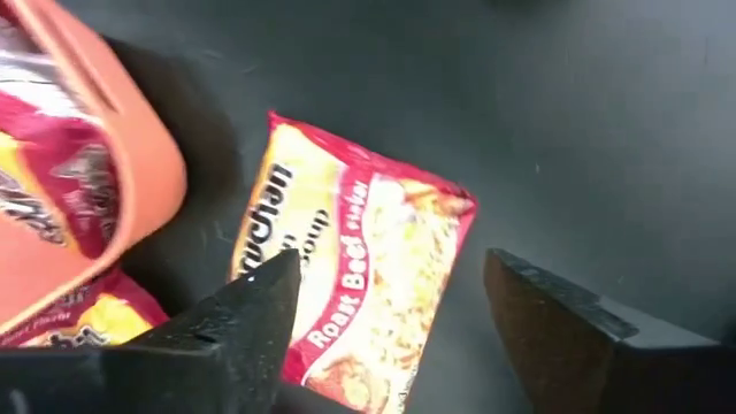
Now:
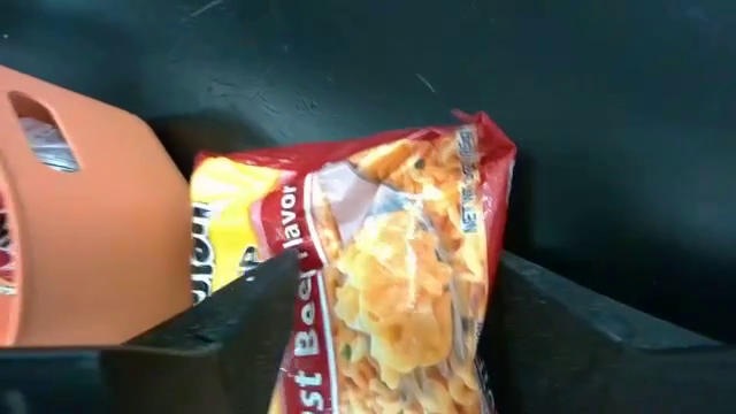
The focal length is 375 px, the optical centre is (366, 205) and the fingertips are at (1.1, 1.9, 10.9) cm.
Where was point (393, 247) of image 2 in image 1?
[412, 245]
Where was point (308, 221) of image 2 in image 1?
[367, 208]
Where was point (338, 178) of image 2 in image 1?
[391, 190]
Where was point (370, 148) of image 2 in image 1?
[411, 179]
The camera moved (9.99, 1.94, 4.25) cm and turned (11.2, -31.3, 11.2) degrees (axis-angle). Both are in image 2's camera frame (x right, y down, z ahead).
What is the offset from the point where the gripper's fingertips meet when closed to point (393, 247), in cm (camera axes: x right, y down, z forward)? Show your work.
Match in image 1: (412, 245)
Lens distortion: small
Without the rotation = (412, 245) rotated by (-11.2, 31.3, -11.2) degrees = (690, 308)
Disparity in x = 690 - 393 = 297 px
Pixels from centre = 690 - 366 = 324 px
Depth = (focal length · move right - pixels from centre · move ahead) / disparity = (375 · 9.99 - 324 · 4.25) / 297 = (3746.25 - 1377) / 297 = 2369.25 / 297 = 8.0 cm
Right of the camera = (x - centre x) · depth / focal length = (393 - 366) · 8.0 / 375 = 0.6 cm
Down from the camera = (y - centre y) · depth / focal length = (247 - 205) · 8.0 / 375 = 0.9 cm
From the fingertips = (right, down, depth) - fingertips = (0.6, 0.9, 8.0) - (1.1, 1.9, 10.9) = (-0.5, -1.0, -2.9) cm
Would the fingertips close on that exact spot? no
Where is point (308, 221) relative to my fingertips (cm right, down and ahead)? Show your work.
Match in image 1: (367, 208)
Lens distortion: small
Without the rotation = (367, 208) rotated by (-11.2, 31.3, -11.2) degrees = (606, 267)
Disparity in x = 606 - 308 = 298 px
Pixels from centre = 606 - 366 = 240 px
Depth = (focal length · move right - pixels from centre · move ahead) / disparity = (375 · 9.99 - 240 · 4.25) / 298 = (3746.25 - 1020) / 298 = 2726.25 / 298 = 9.1 cm
Right of the camera = (x - centre x) · depth / focal length = (308 - 366) · 9.1 / 375 = -1.4 cm
Down from the camera = (y - centre y) · depth / focal length = (221 - 205) · 9.1 / 375 = 0.4 cm
From the fingertips = (right, down, depth) - fingertips = (-1.4, 0.4, 9.1) - (1.1, 1.9, 10.9) = (-2.5, -1.5, -1.8) cm
Would the fingertips close on that exact spot? no
